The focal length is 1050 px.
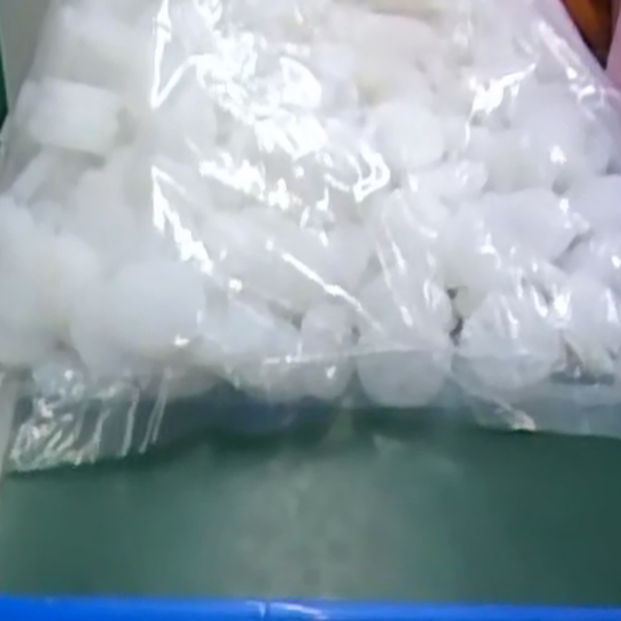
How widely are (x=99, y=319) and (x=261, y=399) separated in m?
0.07

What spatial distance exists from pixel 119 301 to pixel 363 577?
13.7cm

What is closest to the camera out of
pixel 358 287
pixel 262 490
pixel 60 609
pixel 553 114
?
pixel 60 609

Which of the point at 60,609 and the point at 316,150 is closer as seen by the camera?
the point at 60,609

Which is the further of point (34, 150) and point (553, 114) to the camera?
point (553, 114)

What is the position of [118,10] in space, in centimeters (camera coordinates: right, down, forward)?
(-9.4, -14.6, 53.0)

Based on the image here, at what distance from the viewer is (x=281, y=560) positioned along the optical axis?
35.1 centimetres

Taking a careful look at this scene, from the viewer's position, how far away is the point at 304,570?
0.35 metres

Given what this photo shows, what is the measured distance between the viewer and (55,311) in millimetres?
400

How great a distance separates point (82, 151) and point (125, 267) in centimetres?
7.7

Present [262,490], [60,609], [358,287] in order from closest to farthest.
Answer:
[60,609] < [262,490] < [358,287]

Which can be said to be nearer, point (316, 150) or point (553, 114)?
point (316, 150)

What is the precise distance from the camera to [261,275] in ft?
1.33

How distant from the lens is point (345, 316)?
1.355 ft

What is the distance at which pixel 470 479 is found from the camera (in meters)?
0.39

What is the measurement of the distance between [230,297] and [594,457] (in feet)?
0.50

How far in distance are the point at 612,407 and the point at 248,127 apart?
184 mm

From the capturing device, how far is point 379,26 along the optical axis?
520mm

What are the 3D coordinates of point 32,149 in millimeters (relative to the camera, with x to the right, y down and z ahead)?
(-117, -67, 449)

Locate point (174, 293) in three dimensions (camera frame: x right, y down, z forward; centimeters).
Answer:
(-5.1, -0.6, 39.2)

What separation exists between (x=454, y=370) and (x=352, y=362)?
40 millimetres

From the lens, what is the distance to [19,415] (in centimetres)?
38.4

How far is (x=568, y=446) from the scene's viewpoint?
1.314 feet
